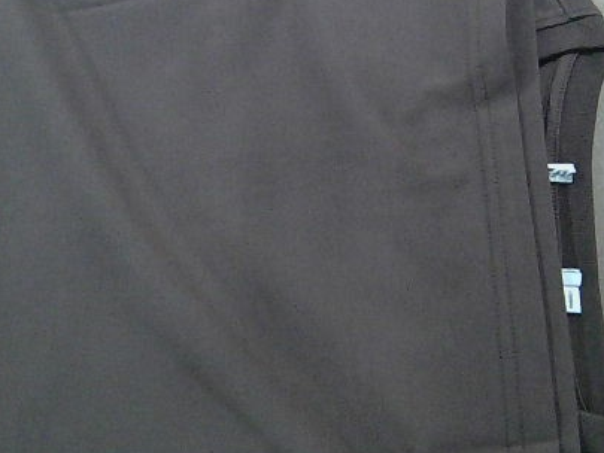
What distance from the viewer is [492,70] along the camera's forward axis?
1.082 ft

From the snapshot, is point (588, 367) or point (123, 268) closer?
point (588, 367)

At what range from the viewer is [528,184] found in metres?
0.31

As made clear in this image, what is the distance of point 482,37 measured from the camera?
0.34 meters

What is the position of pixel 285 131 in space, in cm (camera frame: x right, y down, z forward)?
(-0.8, -4.9, 35.8)

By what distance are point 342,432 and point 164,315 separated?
10.7 centimetres

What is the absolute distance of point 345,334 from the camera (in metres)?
0.32

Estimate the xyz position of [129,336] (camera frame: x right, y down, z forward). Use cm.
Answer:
(-8.7, 5.5, 35.5)

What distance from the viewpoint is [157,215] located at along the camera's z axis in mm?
369

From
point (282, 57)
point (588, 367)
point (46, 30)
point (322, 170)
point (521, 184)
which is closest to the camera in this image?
point (588, 367)

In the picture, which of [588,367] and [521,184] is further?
[521,184]

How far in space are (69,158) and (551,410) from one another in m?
0.28

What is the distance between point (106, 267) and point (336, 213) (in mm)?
126

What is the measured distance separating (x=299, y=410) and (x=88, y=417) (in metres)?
0.11

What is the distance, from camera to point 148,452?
1.102 ft

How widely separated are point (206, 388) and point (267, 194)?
0.324ft

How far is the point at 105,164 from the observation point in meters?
0.39

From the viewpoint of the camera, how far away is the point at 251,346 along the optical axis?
0.33 m

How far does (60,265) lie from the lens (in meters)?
0.38

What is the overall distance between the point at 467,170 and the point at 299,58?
0.368 feet

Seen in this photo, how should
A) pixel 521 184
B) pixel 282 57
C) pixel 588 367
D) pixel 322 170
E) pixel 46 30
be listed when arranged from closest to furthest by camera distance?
pixel 588 367 → pixel 521 184 → pixel 322 170 → pixel 282 57 → pixel 46 30

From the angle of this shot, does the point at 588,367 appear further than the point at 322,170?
No

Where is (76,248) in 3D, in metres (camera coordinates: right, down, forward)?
(-0.120, 0.011, 0.377)
